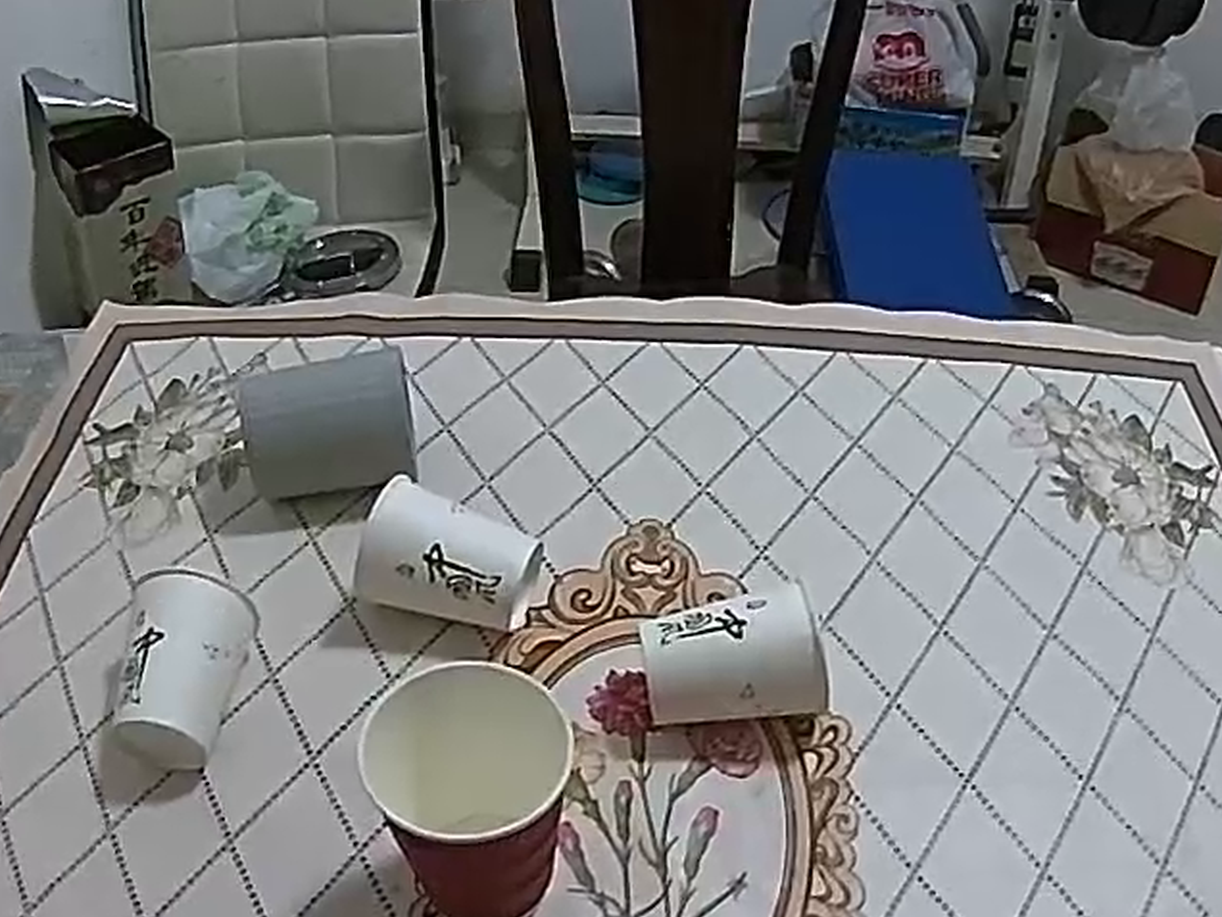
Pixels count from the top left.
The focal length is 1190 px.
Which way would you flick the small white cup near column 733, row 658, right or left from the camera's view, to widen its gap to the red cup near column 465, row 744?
right
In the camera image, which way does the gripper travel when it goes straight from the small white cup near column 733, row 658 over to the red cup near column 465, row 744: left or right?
left
